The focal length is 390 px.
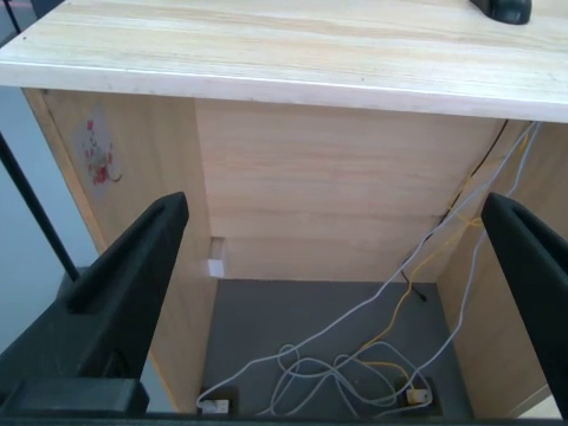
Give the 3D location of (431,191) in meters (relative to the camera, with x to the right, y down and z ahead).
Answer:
(0.385, -0.057, 1.005)

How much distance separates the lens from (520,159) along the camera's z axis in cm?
86.5

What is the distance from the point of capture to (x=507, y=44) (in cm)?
36.2

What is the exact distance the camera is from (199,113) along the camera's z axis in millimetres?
853

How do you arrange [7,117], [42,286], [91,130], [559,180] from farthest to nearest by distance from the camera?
1. [7,117]
2. [42,286]
3. [559,180]
4. [91,130]

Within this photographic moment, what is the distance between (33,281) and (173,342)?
2.615 ft

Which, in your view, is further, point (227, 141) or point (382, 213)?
point (382, 213)

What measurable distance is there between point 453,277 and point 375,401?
16.87 inches

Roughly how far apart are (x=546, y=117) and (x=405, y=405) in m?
0.97

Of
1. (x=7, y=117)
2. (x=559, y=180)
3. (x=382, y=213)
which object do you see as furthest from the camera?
(x=7, y=117)

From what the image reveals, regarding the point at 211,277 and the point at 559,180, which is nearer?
the point at 559,180

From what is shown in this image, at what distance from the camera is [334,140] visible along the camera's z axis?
897 mm

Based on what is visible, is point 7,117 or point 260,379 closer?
point 260,379

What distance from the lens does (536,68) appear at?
324 mm

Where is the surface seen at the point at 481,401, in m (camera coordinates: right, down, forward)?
(0.522, 0.501, 0.997)

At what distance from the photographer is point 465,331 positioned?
108.6 centimetres

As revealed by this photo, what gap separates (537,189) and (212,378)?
3.064 feet

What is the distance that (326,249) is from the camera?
1.17 meters

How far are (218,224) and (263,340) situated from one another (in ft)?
1.20

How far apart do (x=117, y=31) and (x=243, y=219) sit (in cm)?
78.2

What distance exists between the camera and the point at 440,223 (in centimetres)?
108.4

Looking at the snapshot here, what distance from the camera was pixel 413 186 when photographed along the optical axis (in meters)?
0.99

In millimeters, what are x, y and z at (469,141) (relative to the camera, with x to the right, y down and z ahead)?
(435, -168, 896)
